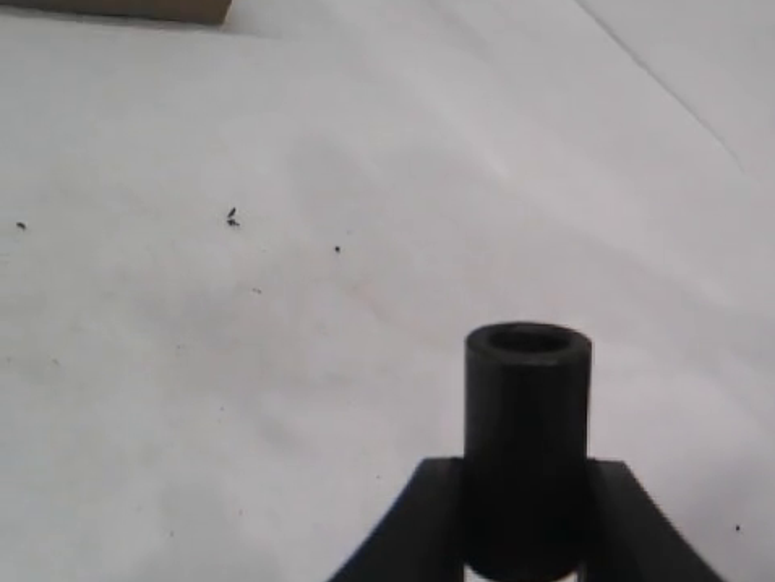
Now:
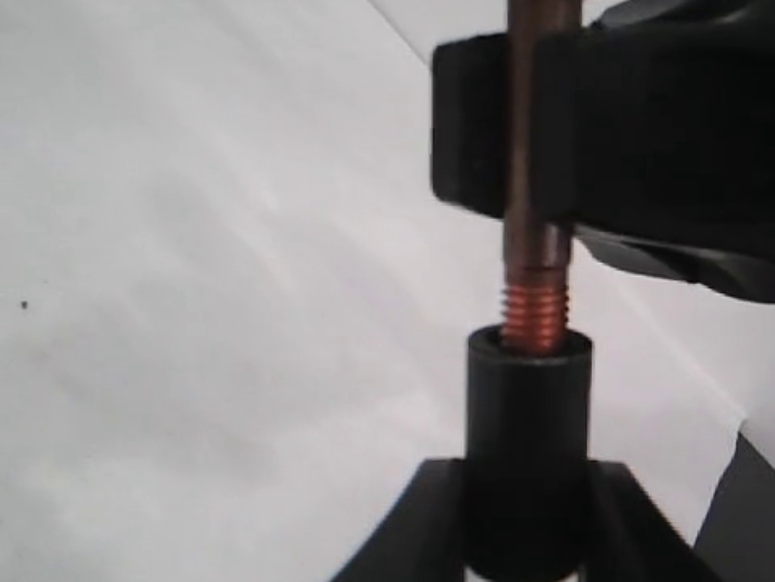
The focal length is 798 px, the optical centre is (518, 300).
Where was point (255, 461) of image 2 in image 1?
hidden
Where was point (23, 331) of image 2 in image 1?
[337, 270]
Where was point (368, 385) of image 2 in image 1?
[600, 322]
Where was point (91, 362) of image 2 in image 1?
[388, 294]
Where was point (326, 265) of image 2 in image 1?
[554, 222]
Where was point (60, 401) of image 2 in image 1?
[371, 321]
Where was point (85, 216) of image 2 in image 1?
[368, 183]
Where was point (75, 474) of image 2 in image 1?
[389, 375]
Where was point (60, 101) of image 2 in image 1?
[338, 94]
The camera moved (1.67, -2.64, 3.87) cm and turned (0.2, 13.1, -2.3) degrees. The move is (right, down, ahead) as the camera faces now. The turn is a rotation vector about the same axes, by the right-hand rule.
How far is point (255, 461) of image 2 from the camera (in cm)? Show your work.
In image 1: hidden, so can't triangulate
Depth by eye ≈ 29.3 cm
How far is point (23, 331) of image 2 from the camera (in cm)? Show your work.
In image 1: (337, 270)
Lens distortion: small
With the camera's turn undone = (337, 270) rotated by (-0.2, -13.1, 2.3) degrees = (132, 259)
Parallax in x = 132 - 23 = 109 px
Pixels from centre = 132 - 518 = -386 px
Depth = (focal length · move right - pixels from centre · move ahead) / parallax = (798 · 1.67 - (-386) · 3.87) / 109 = (1332.66 - (-1493.82)) / 109 = 2826.48 / 109 = 25.9 cm
